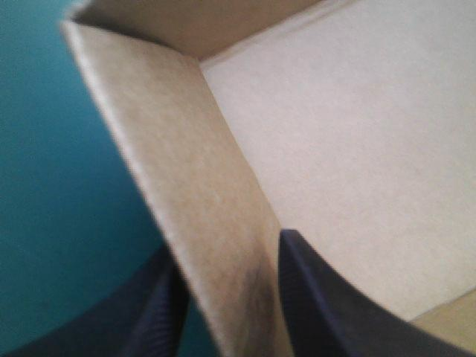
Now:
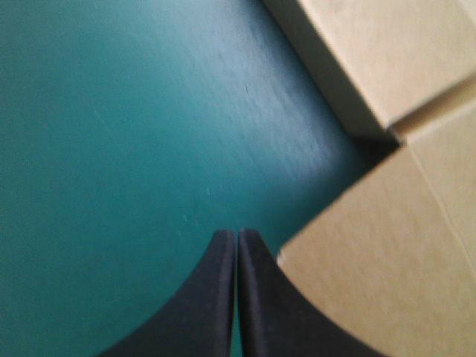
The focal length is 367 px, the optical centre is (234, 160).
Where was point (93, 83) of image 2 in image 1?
out of view
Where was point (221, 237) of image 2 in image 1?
on the gripper
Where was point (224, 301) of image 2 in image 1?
on the gripper
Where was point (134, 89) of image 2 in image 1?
out of view
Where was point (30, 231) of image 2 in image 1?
out of view
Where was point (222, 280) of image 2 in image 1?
on the gripper
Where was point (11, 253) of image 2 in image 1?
out of view
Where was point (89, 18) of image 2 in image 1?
out of view
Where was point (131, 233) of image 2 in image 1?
out of view
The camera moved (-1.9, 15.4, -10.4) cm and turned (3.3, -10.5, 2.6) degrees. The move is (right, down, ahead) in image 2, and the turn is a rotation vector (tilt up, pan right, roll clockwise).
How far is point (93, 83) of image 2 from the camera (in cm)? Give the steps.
Match in image 1: out of view, so can't triangulate
Depth ≈ 29.5 cm
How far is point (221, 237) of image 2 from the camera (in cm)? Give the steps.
Match in image 1: it moves with the camera, so can't triangulate
Depth ≈ 10.9 cm
